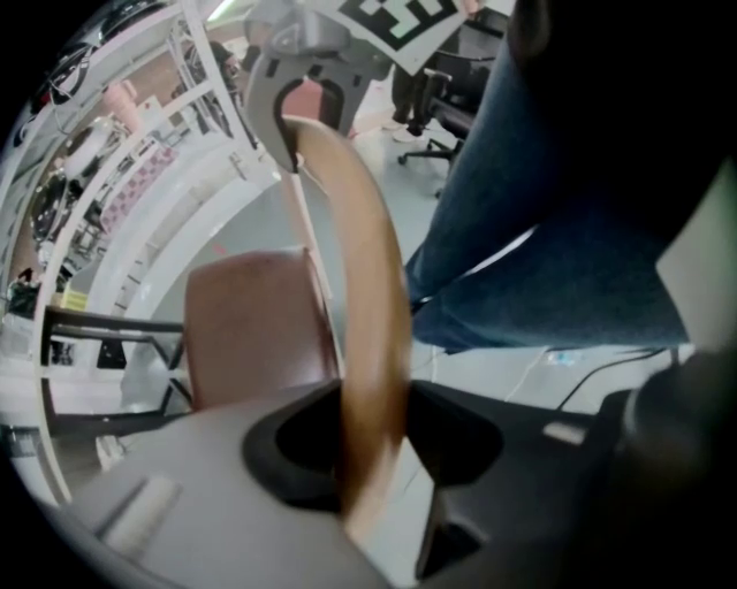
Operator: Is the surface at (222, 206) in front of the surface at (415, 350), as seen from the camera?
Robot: No.
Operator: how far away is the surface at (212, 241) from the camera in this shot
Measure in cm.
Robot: Roughly 81.2 cm.
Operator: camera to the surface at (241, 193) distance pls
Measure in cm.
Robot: Roughly 108.6 cm.
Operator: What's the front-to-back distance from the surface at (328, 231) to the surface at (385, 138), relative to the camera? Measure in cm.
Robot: Roughly 26.6 cm.
